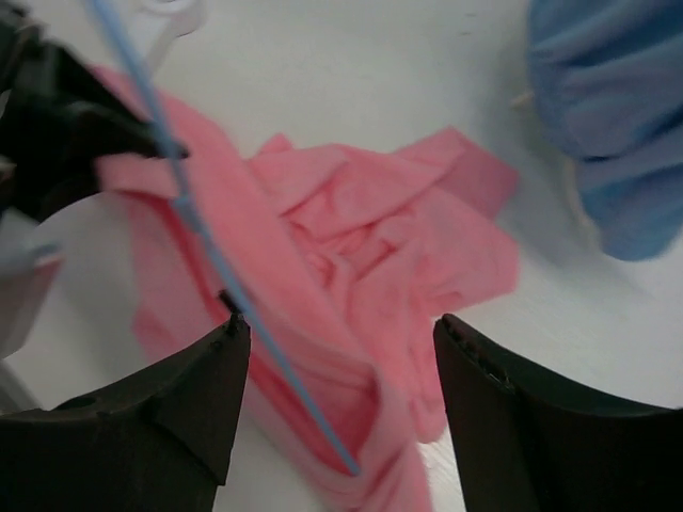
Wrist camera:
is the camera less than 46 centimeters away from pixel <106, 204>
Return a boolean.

true

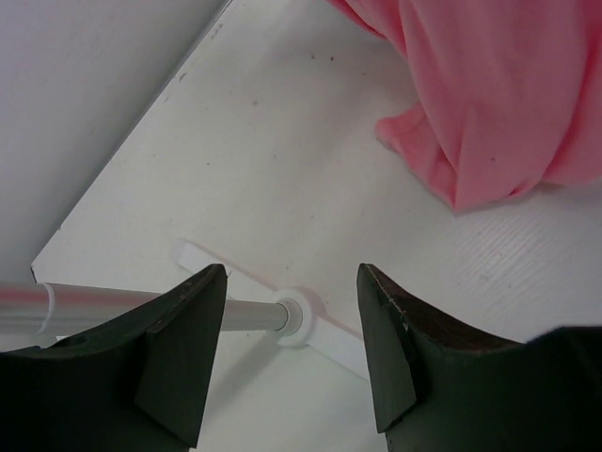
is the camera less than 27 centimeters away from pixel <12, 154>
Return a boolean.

false

